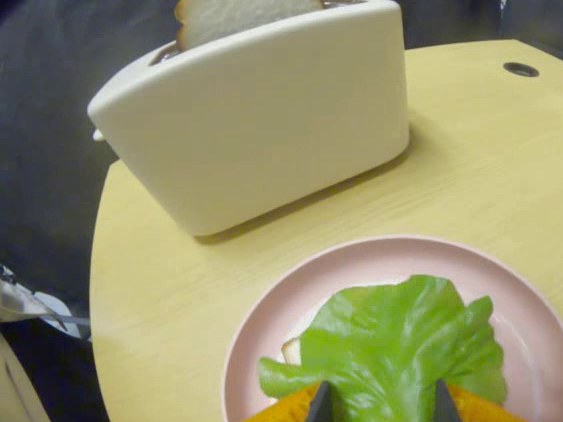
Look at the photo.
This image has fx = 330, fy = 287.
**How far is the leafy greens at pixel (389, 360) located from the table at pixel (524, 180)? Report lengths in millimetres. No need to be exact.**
Around 223 mm.

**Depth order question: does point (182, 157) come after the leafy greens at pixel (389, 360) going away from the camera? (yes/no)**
Yes.

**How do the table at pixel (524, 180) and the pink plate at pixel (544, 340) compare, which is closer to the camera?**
The pink plate.

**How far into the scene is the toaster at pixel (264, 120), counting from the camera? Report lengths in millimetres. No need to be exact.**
Around 200 mm.

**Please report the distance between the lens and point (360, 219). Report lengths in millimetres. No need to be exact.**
Around 252 mm.

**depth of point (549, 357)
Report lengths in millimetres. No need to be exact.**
Around 117 mm.

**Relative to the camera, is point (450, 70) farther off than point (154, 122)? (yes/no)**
Yes.

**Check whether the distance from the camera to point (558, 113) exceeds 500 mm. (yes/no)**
No.

